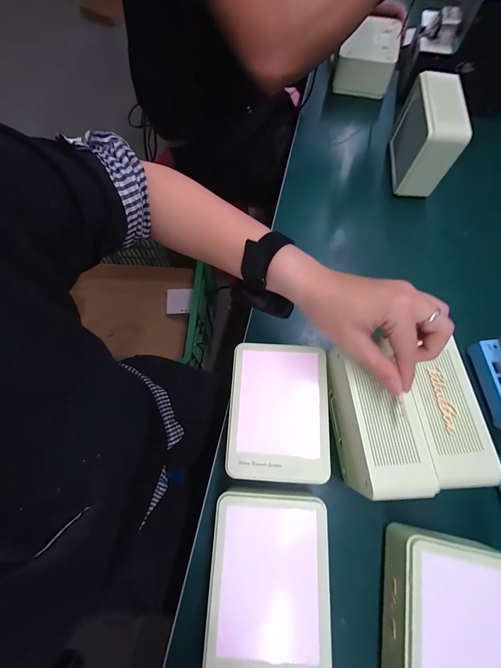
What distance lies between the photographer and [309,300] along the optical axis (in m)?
0.238

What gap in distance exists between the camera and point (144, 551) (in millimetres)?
499

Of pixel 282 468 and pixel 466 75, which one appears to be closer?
pixel 282 468

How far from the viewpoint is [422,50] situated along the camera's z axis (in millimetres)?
471

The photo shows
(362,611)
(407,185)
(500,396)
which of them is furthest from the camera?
(407,185)

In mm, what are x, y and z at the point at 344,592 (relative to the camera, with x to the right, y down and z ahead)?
(94, 260, 283)

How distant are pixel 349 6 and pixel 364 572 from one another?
26.80 inches

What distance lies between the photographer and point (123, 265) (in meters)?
1.055

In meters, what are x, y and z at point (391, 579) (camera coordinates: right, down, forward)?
(0.134, 0.234, 0.268)

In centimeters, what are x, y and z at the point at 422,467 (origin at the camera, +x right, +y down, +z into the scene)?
(13.9, 10.8, 22.8)

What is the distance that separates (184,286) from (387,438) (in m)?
0.916

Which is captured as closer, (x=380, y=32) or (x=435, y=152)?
(x=435, y=152)

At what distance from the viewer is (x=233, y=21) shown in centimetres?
34.4

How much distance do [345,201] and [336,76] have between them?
242 mm

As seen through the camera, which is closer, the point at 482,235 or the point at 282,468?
the point at 282,468

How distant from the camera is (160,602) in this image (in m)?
0.454

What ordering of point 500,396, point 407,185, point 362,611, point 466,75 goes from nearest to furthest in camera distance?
point 362,611 < point 500,396 < point 407,185 < point 466,75

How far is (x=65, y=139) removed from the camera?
0.207 m

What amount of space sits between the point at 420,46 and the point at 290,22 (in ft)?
0.929

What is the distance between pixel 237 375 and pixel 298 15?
454 millimetres

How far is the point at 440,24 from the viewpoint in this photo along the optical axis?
1.536 ft

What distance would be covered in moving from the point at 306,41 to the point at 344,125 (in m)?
0.184

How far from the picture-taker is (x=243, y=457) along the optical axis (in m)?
0.279
